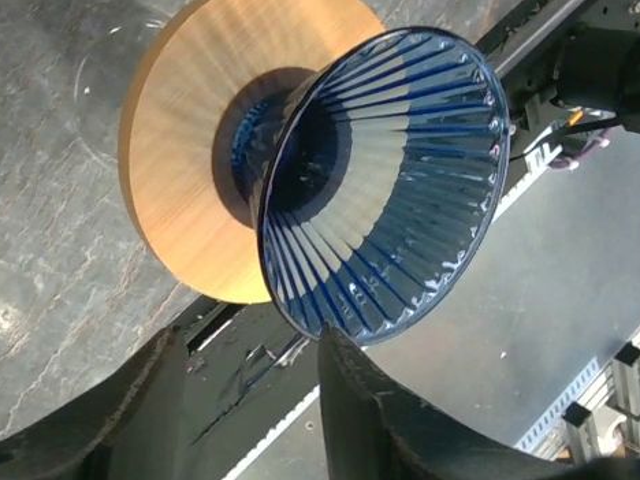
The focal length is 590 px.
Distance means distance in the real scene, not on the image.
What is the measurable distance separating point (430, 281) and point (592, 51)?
0.378 m

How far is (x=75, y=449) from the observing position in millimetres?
70

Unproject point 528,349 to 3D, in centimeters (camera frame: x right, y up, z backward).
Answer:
(23.2, -12.4, -68.7)

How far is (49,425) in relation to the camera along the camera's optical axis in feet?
0.263

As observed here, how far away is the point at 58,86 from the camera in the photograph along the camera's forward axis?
295 mm

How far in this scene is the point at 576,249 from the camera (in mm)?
671

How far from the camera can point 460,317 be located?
0.583 m

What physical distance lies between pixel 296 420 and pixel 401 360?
0.119 meters

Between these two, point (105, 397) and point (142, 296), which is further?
point (142, 296)

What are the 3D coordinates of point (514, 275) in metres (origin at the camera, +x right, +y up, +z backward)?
(0.193, -0.036, -0.615)

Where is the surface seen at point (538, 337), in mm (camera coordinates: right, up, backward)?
(244, -110, -691)

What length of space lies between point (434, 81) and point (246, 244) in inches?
3.40

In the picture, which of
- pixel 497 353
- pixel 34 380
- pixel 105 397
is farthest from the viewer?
pixel 497 353

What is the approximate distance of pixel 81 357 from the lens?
1.163ft

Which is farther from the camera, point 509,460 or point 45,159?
point 45,159

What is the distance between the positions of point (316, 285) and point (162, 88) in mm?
82

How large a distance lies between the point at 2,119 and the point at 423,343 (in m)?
0.410

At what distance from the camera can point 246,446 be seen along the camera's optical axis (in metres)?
0.465

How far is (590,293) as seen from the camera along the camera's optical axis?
729 mm

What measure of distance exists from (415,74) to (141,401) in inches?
5.29

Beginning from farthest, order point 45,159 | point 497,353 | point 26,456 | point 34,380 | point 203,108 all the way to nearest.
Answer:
point 497,353, point 34,380, point 45,159, point 203,108, point 26,456

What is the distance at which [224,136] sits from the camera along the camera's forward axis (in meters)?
0.200

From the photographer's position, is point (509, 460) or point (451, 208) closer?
point (509, 460)
